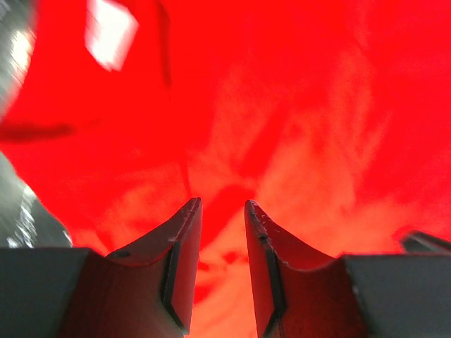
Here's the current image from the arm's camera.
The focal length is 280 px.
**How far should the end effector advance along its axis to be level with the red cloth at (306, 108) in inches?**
3.3 inches

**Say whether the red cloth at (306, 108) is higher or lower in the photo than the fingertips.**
higher

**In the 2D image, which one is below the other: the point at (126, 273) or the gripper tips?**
the point at (126, 273)

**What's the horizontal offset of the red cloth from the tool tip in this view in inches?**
right: 2.4 inches

